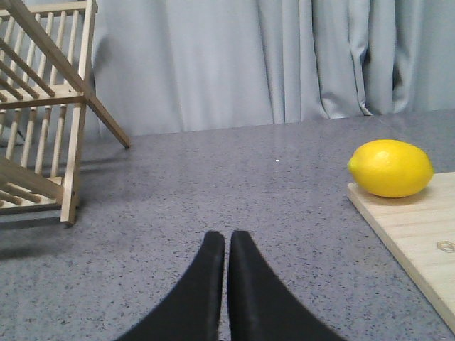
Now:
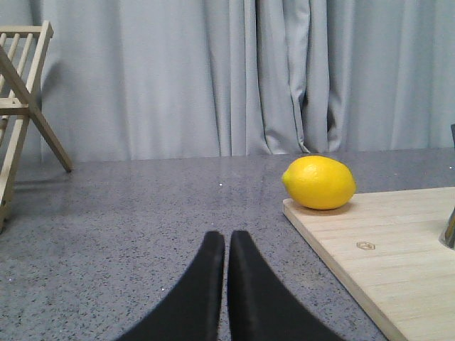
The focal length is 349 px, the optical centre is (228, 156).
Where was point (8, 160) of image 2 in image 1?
[71, 151]
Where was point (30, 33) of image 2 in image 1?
[75, 10]
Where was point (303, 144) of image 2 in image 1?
[364, 106]
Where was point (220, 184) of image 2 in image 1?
[277, 160]
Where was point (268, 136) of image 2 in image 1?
[325, 99]
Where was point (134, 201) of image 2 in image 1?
[192, 183]
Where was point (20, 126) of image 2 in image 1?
[79, 114]
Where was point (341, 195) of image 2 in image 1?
[417, 183]
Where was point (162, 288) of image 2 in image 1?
hidden
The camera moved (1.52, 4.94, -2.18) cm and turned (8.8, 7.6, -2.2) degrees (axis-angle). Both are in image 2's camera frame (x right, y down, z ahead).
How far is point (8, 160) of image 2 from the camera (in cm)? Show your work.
Same point in image 1: (71, 151)
Lens distortion: small
Corrected for the turn = (71, 151) rotated by (-8.8, -7.6, 2.2) degrees = (9, 199)
Disparity in y = 199 - 160 = 39 px
Pixels from centre = 199 - 156 = 43 px
Depth = (focal length × move down - pixels from centre × move ahead) / disparity = (349 × 4.94 - 43 × (-2.18)) / 39 = (1724.06 - (-93.74)) / 39 = 1817.8 / 39 = 46.6 cm
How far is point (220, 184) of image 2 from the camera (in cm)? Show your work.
Same point in image 1: (277, 160)
Lens distortion: small
Corrected for the turn = (277, 160) rotated by (-8.8, -7.6, 2.2) degrees = (229, 215)
Disparity in y = 215 - 184 = 31 px
Pixels from centre = 215 - 156 = 59 px
Depth = (focal length × move down - pixels from centre × move ahead) / disparity = (349 × 4.94 - 59 × (-2.18)) / 31 = (1724.06 - (-128.62)) / 31 = 1852.68 / 31 = 59.8 cm
